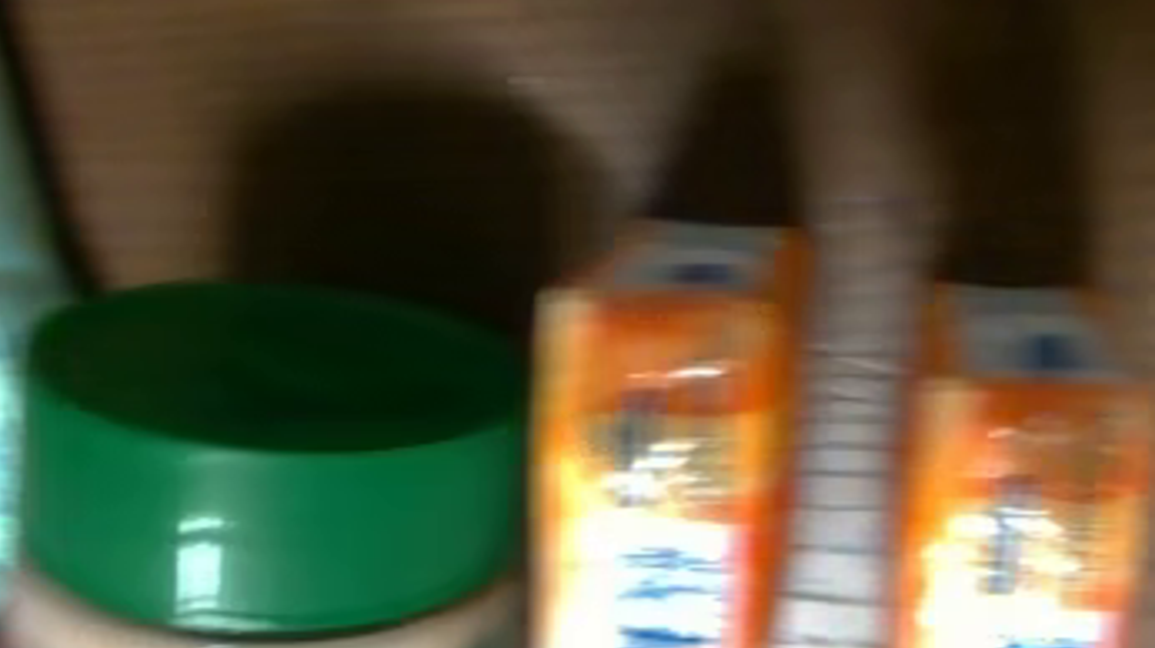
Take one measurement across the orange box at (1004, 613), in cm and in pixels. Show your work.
Actual span ≈ 2.5 cm
Endpoints: (895, 606), (1122, 621)
Span in the image = √((1122 - 895)² + (621 - 606)²) = 227 px
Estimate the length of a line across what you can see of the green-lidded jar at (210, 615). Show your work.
Actual span ≈ 5.9 cm
Endpoints: (9, 607), (510, 627)
Span in the image = √((510 - 9)² + (627 - 607)²) = 501 px
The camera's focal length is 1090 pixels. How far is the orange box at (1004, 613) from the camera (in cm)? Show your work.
Depth = focal length × actual span / span in the image = 1090 × 2.5 / 227 = 12.0 cm
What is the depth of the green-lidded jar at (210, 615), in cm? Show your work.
Depth = focal length × actual span / span in the image = 1090 × 5.9 / 501 = 12.8 cm
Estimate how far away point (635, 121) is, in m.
0.164
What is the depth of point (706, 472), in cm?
12.2
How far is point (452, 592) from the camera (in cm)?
13.6
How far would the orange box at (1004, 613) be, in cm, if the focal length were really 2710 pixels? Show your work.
Depth = focal length × actual span / span in the image = 2710 × 2.5 / 227 = 29.8 cm
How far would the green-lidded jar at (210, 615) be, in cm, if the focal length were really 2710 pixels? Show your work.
Depth = focal length × actual span / span in the image = 2710 × 5.9 / 501 = 31.9 cm
